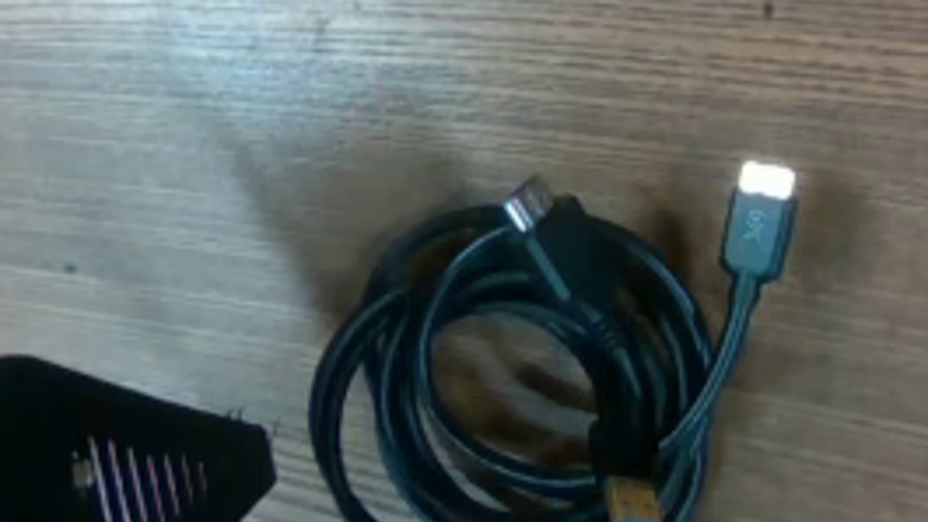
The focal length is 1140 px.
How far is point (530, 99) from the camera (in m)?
0.327
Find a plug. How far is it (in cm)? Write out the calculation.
Pixel: (761, 211)
Edge pixels: (750, 277), (769, 163)
Size in the image = √((769 − 750)² + (277 − 163)²) = 116 px
True size ≈ 2.8 cm
Depth = focal length × true size / size in the image = 1140 × 2.8 / 116 = 27.5 cm
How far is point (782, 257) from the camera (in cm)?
27.8
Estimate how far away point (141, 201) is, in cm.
39.3
